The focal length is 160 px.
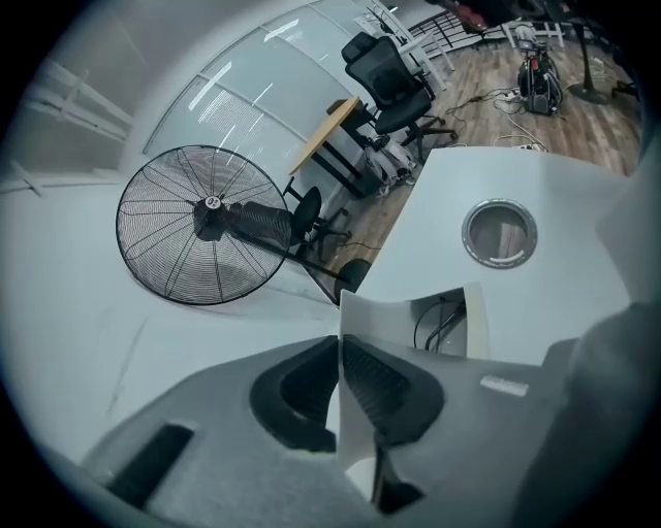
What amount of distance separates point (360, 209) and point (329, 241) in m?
0.466

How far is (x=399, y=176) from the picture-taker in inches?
47.19

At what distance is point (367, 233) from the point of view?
52.25 inches

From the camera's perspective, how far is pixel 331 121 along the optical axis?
1065 mm

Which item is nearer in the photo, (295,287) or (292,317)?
(292,317)

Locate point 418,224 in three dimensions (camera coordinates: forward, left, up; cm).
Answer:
(16.6, -9.9, 4.4)

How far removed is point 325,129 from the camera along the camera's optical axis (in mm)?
1014

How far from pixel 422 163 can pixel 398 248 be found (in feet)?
4.780

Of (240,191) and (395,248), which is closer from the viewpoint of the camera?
(395,248)

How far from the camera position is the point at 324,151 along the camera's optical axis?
166.2 centimetres

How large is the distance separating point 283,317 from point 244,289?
0.740ft

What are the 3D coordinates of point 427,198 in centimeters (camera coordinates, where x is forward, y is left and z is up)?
(16.6, -11.3, 7.8)

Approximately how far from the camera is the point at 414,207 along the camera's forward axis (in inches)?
6.94

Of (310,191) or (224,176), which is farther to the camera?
(310,191)

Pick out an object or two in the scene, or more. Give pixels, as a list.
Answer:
- glasses case (371,316)

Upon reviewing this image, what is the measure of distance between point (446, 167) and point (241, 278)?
701mm

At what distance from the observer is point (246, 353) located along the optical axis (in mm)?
392

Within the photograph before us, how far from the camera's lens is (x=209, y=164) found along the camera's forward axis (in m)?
0.573
